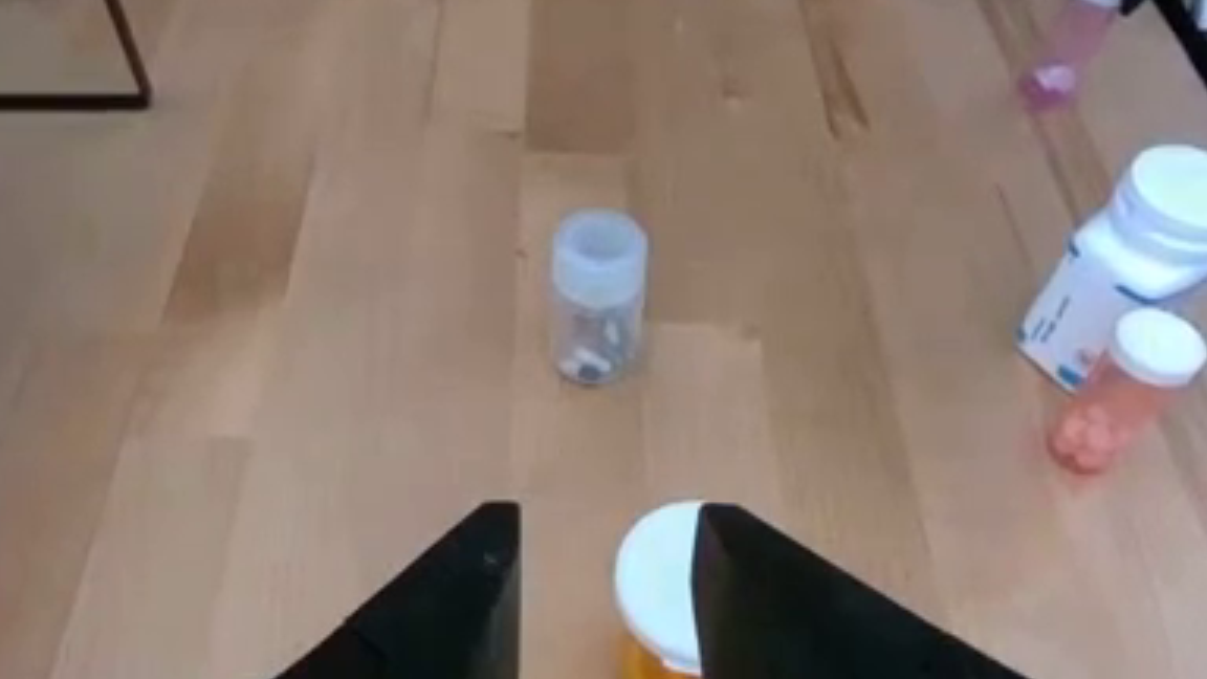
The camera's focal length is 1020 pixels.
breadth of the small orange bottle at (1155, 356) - 1 inch.
